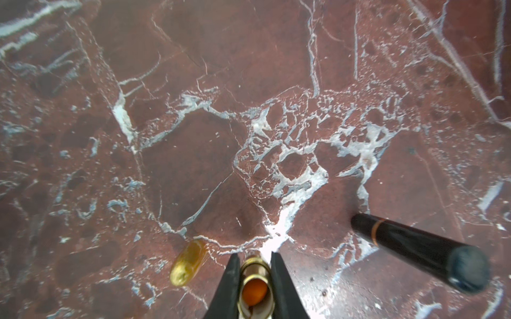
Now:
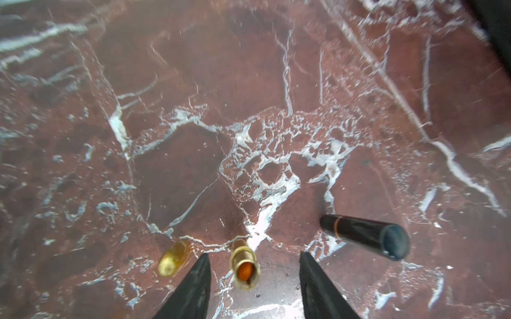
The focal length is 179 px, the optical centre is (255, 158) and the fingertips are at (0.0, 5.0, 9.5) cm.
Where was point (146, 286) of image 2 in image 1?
[162, 286]
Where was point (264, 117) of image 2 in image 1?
[285, 99]
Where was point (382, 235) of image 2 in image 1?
[450, 261]
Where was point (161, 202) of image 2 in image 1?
[173, 199]
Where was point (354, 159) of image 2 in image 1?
[395, 148]
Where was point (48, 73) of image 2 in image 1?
[46, 60]
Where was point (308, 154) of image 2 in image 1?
[338, 142]
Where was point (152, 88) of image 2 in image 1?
[156, 70]
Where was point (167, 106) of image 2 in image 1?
[173, 91]
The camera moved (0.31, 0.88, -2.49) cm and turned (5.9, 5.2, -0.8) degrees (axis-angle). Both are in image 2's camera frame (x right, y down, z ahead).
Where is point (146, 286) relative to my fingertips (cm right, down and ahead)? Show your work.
In image 1: (162, 286)
Lens distortion: small
Without the rotation = (162, 286) rotated by (-5.9, -5.2, 0.8) degrees = (128, 323)
Parallax in y = 323 - 286 = 37 px
Pixels from centre = 323 - 158 = 165 px
Depth = (focal length * move down - pixels from centre * move ahead) / parallax = (179 * 0.88 - 165 * (-2.49)) / 37 = (157.52 - (-410.85)) / 37 = 568.37 / 37 = 15.4 cm
Right of the camera ≈ -9.4 cm
Down from the camera ≈ 10.3 cm
Offset = (right, down, depth) - fingertips = (-9.4, 10.3, 15.4) - (0.0, 5.0, 9.5) = (-9.4, 5.3, 5.9) cm
If I closed now, would that point be between the fingertips? no
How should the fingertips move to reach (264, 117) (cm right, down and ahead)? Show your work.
In image 1: (285, 99)
Lens distortion: small
Without the rotation = (285, 99) rotated by (-5.9, -5.2, 0.8) degrees = (269, 120)
Parallax in x = 269 - 264 = 5 px, too small to triangulate
Depth ≈ 19.6 cm
Right of the camera ≈ 1.0 cm
Down from the camera ≈ -4.2 cm
Offset = (right, down, depth) - fingertips = (1.0, -4.2, 19.6) - (0.0, 5.0, 9.5) = (1.0, -9.2, 10.1) cm
If I closed now, would that point be between the fingertips? no
